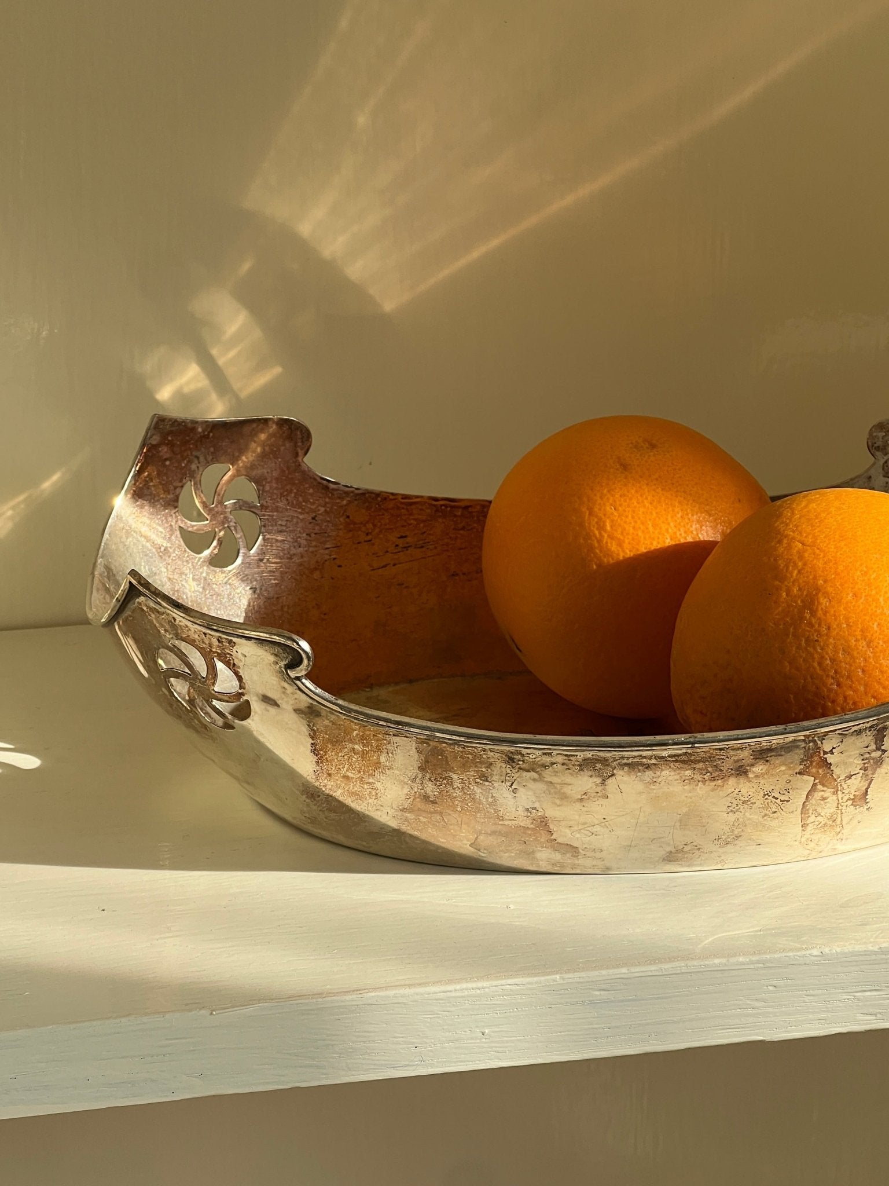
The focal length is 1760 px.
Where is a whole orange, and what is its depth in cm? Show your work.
Position in the image: (608, 554)
Edge pixels: (554, 689), (660, 421)
Span in the image = sqrt((660 - 554)^2 + (689 - 421)^2) = 288 px
Real span: about 7.7 cm
Distance = focal length * real span / span in the image = 1760 * 7.7 / 288 = 47.1 cm
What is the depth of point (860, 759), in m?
0.40
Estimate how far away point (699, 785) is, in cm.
39.9
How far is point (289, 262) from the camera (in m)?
0.61
